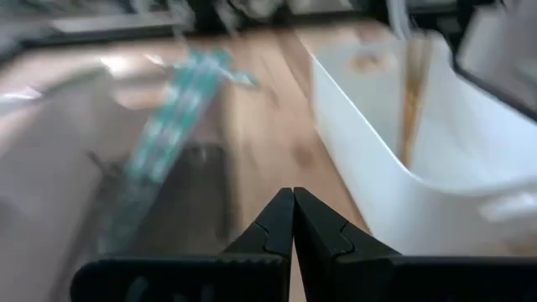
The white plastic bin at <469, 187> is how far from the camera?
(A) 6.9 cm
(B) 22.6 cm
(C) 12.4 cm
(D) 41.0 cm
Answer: (B) 22.6 cm
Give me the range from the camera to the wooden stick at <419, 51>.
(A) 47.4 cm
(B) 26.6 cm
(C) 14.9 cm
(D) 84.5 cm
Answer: (B) 26.6 cm
